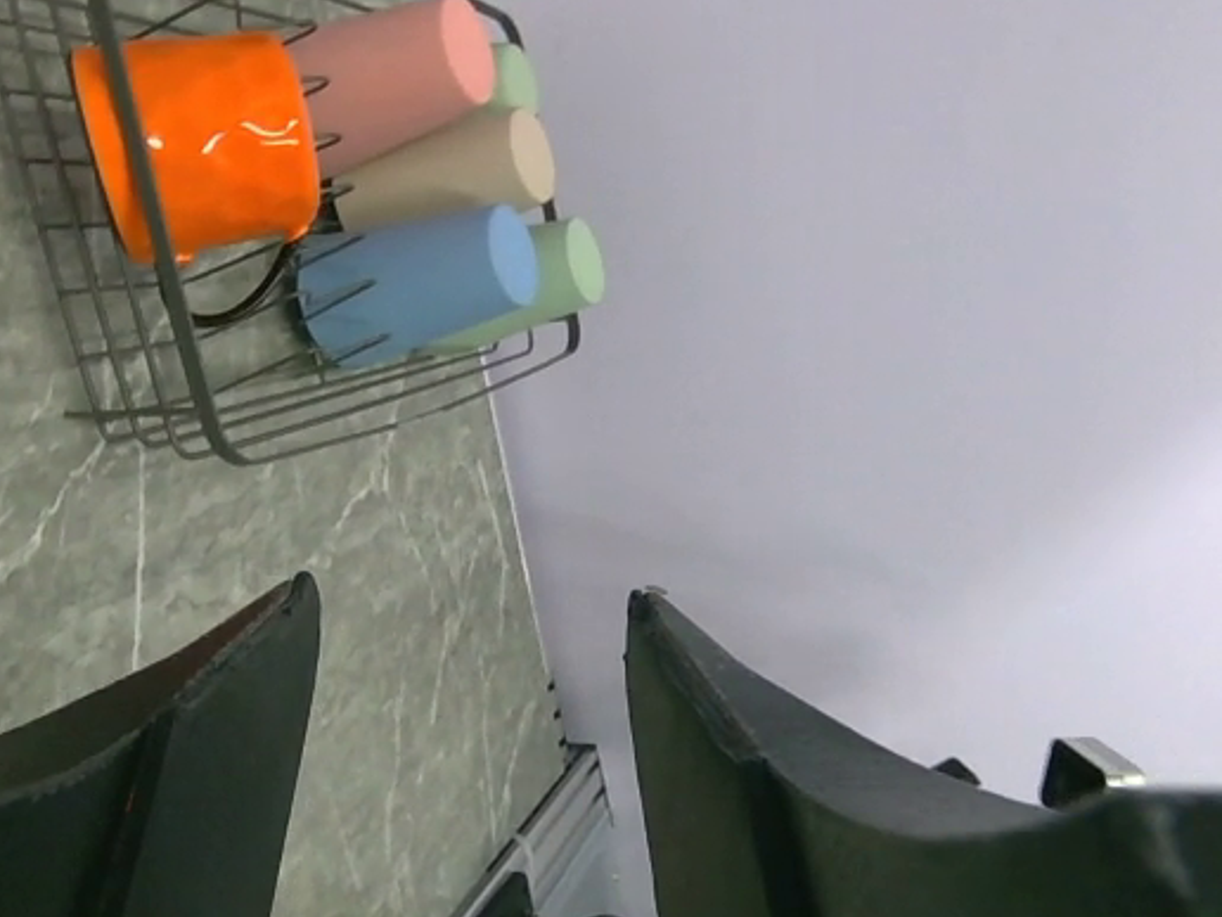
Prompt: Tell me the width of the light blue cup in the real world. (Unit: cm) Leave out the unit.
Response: 7

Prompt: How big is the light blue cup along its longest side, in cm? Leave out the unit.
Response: 14

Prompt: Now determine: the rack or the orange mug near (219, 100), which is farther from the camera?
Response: rack

